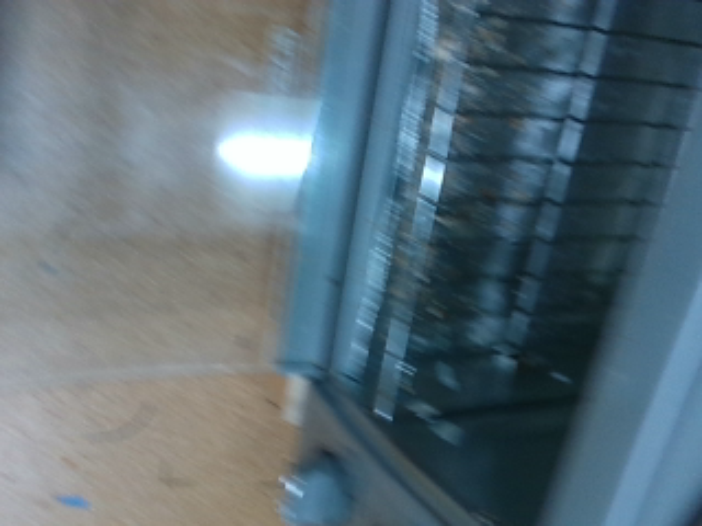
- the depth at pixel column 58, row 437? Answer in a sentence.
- The depth of pixel column 58, row 437 is 388 millimetres.
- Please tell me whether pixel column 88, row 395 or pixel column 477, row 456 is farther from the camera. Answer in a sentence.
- Between pixel column 88, row 395 and pixel column 477, row 456, the object deeper in the scene is pixel column 88, row 395.
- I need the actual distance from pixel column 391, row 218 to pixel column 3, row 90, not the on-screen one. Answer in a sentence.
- Measured point to point, pixel column 391, row 218 and pixel column 3, row 90 are 188 millimetres apart.
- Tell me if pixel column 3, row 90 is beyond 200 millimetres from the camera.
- yes
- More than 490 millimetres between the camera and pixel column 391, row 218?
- no
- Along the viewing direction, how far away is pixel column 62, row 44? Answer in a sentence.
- The z-distance from the camera to pixel column 62, row 44 is 313 millimetres.
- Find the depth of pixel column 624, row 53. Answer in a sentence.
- In this image, the depth of pixel column 624, row 53 is roughly 352 millimetres.
